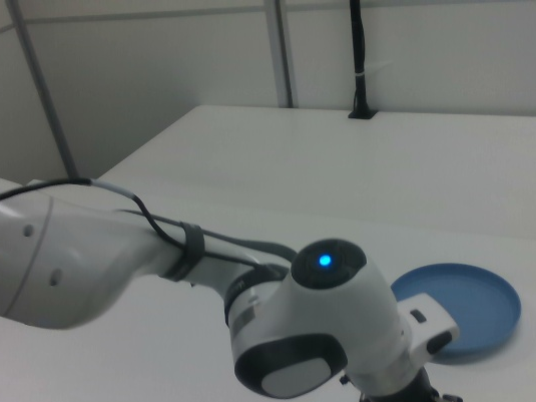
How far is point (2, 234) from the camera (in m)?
0.461
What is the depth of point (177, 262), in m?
0.631
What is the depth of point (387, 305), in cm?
58.2
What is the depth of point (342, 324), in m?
0.569
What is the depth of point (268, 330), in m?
0.582
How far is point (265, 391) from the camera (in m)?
0.600
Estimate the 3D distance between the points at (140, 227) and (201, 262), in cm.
9.4
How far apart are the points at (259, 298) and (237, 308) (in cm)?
2.8
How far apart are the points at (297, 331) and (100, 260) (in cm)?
19.4
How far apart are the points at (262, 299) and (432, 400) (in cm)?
24.4
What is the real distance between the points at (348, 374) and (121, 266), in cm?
27.4
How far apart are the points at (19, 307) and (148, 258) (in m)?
0.141
